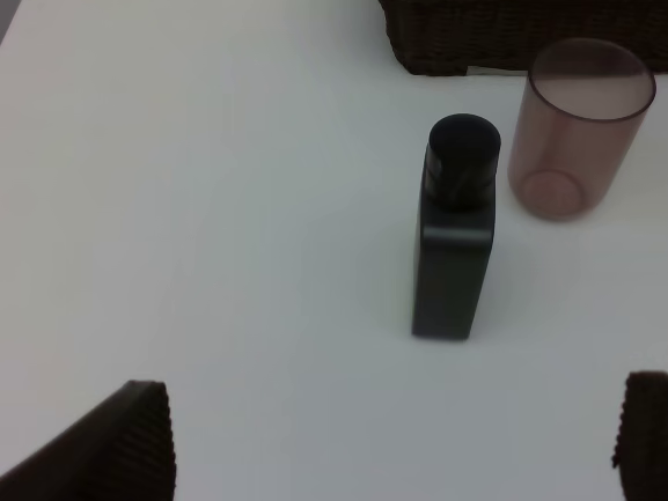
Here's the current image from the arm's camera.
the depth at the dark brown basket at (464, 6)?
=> 44.5 cm
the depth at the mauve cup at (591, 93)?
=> 40.1 cm
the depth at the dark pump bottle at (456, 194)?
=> 30.7 cm
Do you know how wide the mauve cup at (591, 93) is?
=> 6.1 cm
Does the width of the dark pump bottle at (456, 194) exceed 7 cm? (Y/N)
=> N
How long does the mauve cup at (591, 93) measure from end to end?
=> 10.6 cm
